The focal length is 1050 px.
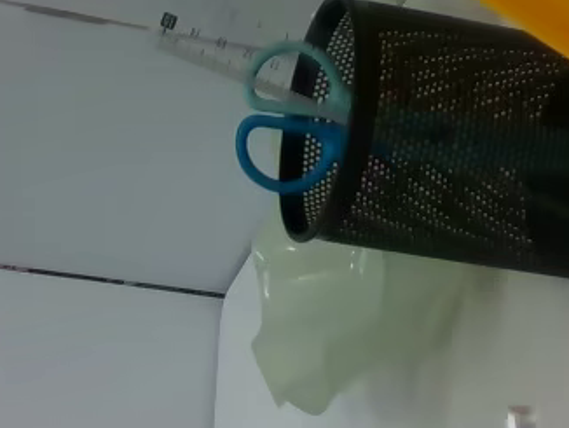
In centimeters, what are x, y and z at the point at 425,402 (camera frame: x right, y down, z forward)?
(6.4, 8.6, 49.3)

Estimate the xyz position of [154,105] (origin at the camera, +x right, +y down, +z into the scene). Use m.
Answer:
(-0.088, -0.073, 0.707)

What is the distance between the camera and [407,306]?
1.484 ft

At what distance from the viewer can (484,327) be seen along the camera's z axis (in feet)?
1.448

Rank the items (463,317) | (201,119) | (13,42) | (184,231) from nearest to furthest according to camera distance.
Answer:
(463,317) → (13,42) → (201,119) → (184,231)

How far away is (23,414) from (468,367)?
1.836 feet

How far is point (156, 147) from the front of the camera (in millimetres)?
758

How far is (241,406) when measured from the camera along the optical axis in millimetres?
864

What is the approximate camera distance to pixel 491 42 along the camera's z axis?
33.4cm

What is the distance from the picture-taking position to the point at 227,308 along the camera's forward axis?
979mm

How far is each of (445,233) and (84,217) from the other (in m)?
0.569

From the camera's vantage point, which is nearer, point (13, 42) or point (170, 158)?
point (13, 42)

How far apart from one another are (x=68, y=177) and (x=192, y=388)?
0.853 ft

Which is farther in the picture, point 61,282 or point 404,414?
point 61,282

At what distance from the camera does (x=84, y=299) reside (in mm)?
966

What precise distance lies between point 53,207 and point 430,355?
17.37 inches

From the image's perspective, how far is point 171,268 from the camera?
0.949m

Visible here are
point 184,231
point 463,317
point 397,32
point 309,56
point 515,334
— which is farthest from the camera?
point 184,231

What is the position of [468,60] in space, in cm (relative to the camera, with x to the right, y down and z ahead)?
(5.6, -4.7, 32.6)

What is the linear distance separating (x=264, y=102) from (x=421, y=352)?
18.8cm

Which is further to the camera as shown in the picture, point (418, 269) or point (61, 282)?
point (61, 282)

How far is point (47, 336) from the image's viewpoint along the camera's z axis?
944 millimetres

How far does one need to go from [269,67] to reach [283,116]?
0.058 ft
